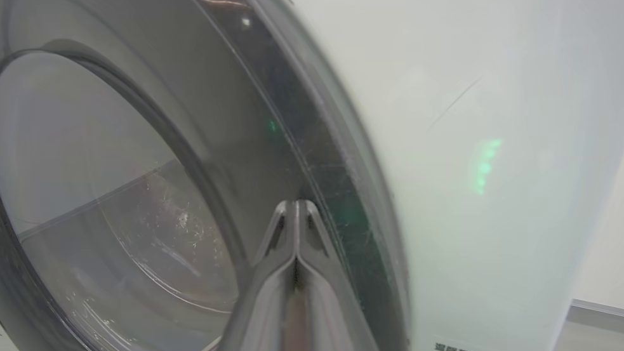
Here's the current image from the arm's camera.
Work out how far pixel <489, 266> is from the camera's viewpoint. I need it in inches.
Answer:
4.7 inches.
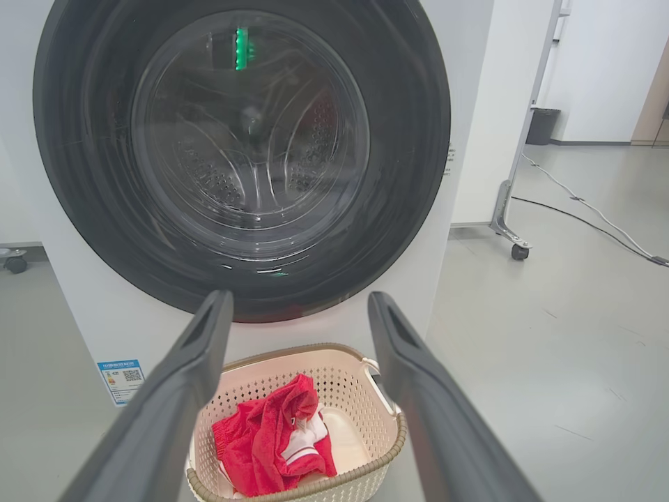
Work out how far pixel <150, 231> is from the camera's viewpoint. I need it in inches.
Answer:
17.4 inches.
